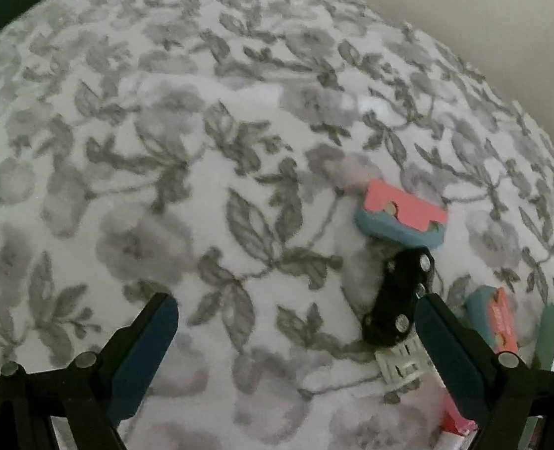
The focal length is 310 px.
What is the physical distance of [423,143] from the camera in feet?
0.844

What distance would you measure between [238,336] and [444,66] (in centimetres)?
40.2

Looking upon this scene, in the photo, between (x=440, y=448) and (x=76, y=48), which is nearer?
(x=440, y=448)

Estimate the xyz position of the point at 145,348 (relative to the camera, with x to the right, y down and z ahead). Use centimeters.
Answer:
(-4.2, 3.9, 8.4)

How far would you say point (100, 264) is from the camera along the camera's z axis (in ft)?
0.596

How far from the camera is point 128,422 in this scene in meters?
0.145

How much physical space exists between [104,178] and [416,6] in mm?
487

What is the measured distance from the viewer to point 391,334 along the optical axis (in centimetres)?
16.1

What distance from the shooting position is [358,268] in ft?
0.669

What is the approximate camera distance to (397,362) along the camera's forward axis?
0.590 ft

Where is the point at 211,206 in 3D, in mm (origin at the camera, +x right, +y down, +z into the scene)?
(-45, -13, 208)

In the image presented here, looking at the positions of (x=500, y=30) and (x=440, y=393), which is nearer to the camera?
(x=440, y=393)

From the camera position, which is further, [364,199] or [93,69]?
[93,69]

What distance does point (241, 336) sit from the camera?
177 mm

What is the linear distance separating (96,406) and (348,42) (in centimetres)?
38.8

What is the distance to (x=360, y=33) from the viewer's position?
12.78 inches

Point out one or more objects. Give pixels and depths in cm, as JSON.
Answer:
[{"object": "black car", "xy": [398, 300], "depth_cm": 17.2}]

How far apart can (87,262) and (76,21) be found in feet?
1.196
